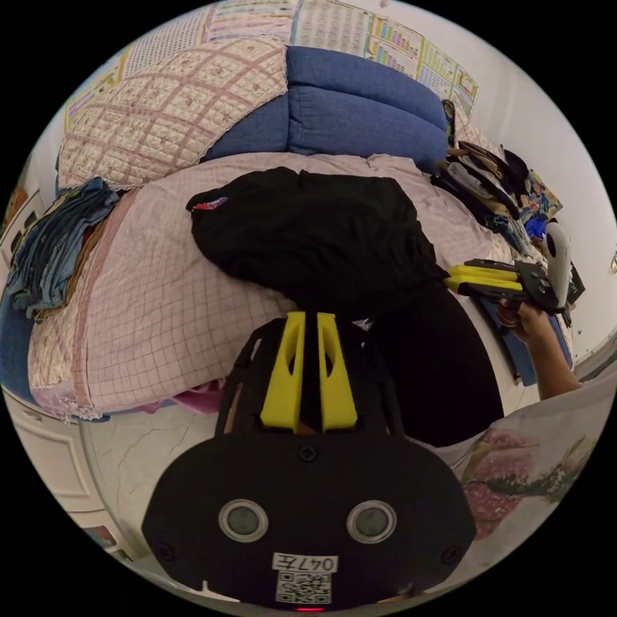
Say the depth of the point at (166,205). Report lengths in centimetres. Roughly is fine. It's about 37cm away.
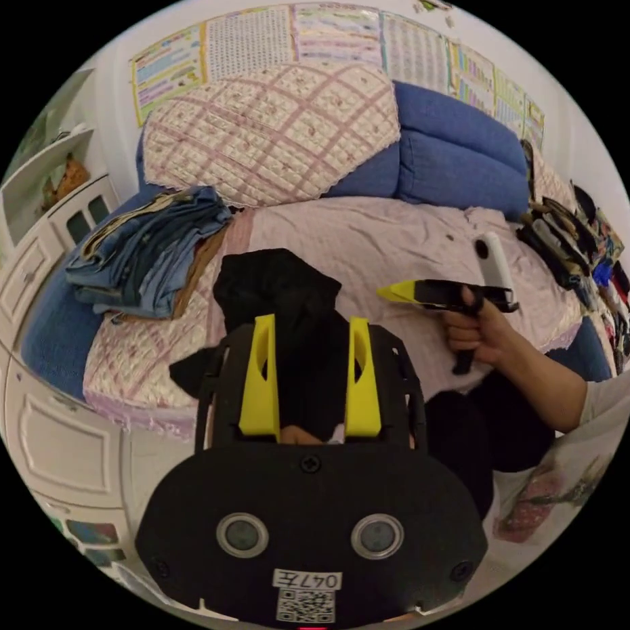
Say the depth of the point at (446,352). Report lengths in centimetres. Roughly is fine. It's about 33cm away.
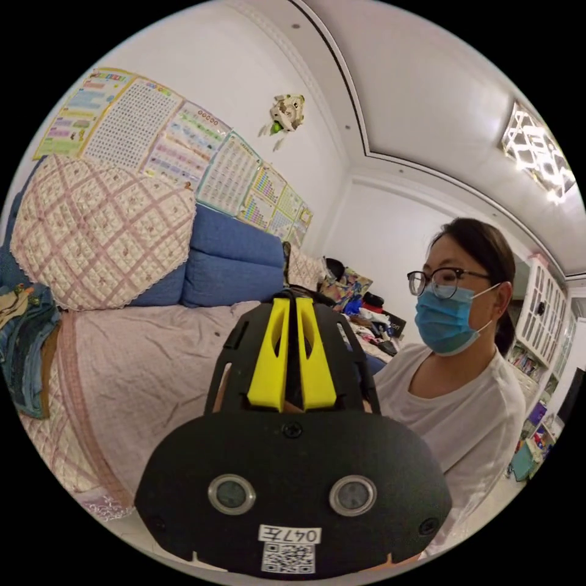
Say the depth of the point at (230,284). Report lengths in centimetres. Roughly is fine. It's about 121cm away.
